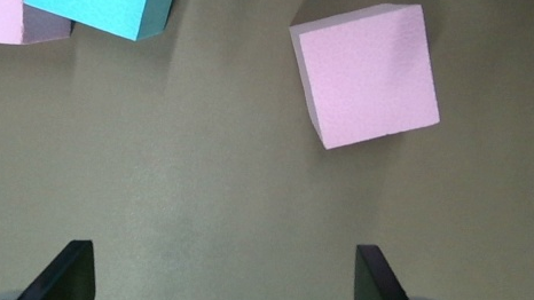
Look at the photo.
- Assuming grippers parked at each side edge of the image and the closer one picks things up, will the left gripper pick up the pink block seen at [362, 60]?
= no
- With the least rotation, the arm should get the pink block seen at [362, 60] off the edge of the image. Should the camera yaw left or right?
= left
